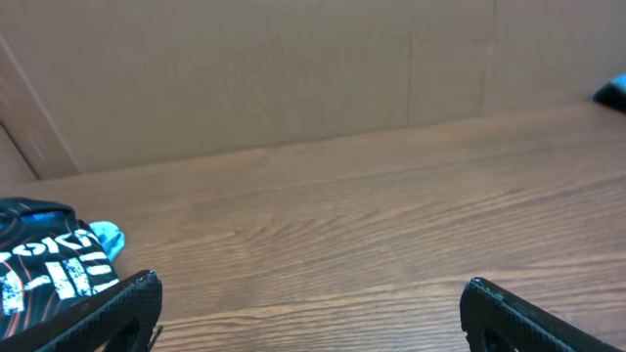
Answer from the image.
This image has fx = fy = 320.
1. Estimate depth: the spot at pixel [294, 210]. [cm] Return JSON.
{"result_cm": 42.6}
2. Please tell me the depth of the spot at pixel [290, 275] as seen from the camera. [cm] Return JSON.
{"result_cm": 32.7}
3. Seen from the camera, which is farther off, the spot at pixel [498, 276] or the spot at pixel [268, 204]? Return JSON.
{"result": "spot at pixel [268, 204]"}
